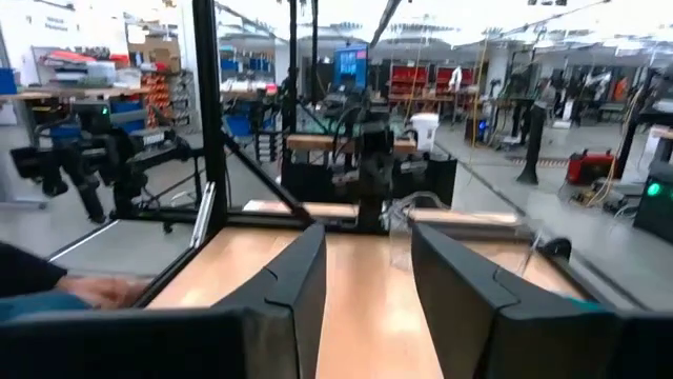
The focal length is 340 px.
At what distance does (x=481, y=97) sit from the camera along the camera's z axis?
5181 millimetres

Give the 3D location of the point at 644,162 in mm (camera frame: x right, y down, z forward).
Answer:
(3117, -251, 3404)

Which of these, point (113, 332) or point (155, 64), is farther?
point (155, 64)

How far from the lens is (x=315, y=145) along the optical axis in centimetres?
198.5

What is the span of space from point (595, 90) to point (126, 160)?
609.2 centimetres

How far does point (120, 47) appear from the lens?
4551 mm

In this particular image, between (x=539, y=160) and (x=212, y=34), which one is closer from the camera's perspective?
(x=212, y=34)

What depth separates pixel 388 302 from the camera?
55.0cm

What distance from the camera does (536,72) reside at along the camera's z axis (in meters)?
4.976

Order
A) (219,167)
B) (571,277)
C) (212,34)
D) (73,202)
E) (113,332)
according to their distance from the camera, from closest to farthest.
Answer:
(113,332) → (571,277) → (212,34) → (219,167) → (73,202)

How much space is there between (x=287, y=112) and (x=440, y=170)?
1.290 meters

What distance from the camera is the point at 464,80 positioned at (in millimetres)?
5172

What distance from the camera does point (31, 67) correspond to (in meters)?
3.659

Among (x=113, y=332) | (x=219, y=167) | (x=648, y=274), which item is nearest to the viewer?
(x=113, y=332)

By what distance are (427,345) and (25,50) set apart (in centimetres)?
499.1

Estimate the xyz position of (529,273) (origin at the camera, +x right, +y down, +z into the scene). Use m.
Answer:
(0.370, 0.162, 0.643)

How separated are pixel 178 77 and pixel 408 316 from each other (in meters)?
5.251

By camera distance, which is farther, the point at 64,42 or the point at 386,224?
the point at 64,42

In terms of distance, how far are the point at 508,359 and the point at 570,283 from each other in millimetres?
691

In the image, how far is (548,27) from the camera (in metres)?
4.826

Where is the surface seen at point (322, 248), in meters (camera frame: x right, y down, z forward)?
(-0.003, 0.016, 0.089)

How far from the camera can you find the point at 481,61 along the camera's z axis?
5.009 metres

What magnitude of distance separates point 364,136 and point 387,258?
0.822ft
